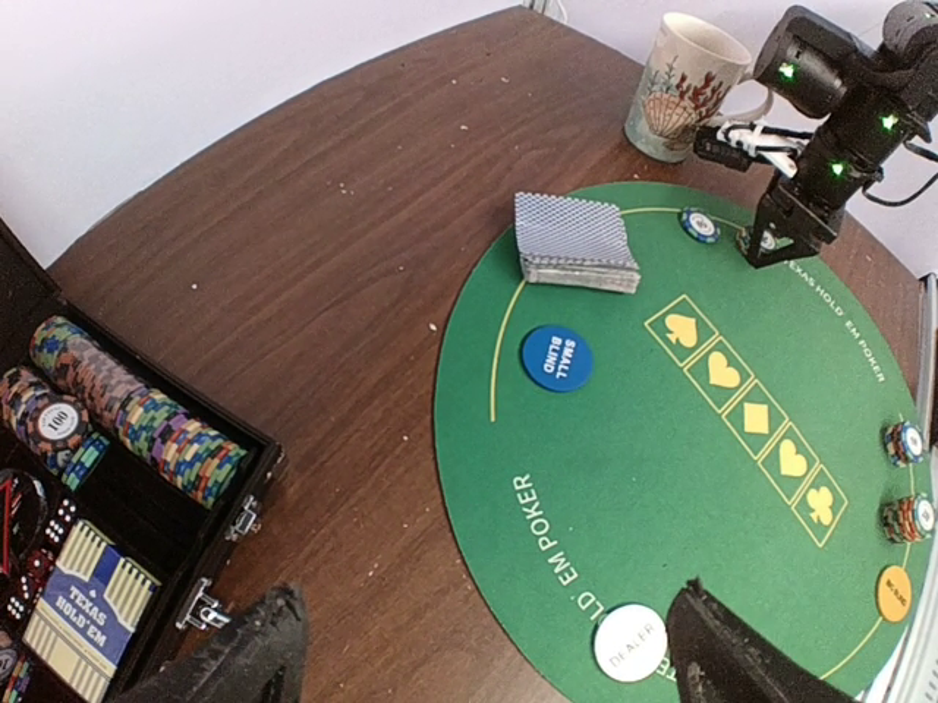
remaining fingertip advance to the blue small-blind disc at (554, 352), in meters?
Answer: roughly 0.239m
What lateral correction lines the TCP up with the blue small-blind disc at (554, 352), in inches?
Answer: right: 1.7in
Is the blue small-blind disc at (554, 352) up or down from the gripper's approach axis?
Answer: down
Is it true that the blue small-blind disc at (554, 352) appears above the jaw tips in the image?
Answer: yes
